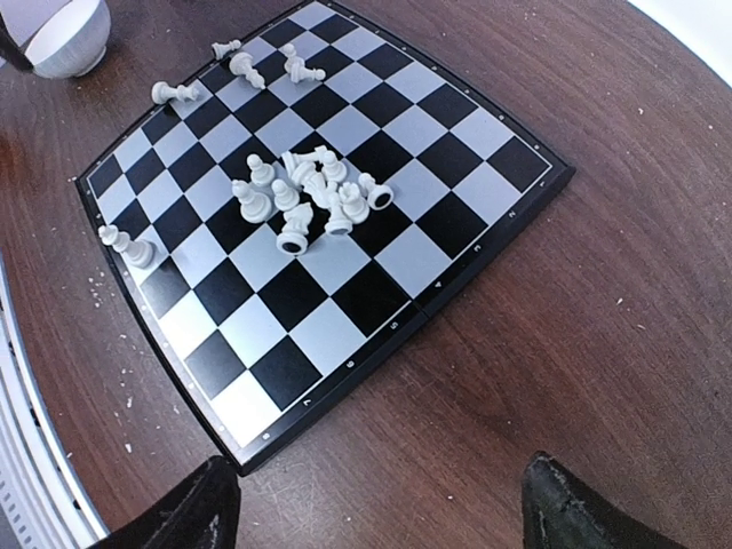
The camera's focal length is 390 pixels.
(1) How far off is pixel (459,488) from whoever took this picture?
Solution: 19.6cm.
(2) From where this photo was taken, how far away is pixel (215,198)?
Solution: 24.1cm.
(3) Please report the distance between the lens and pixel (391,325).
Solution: 21.0cm.
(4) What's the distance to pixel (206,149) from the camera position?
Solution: 25.4cm.
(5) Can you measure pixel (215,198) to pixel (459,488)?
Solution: 23.6cm.
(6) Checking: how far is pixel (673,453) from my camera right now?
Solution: 18.4cm.
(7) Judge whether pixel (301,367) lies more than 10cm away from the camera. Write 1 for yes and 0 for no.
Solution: 1
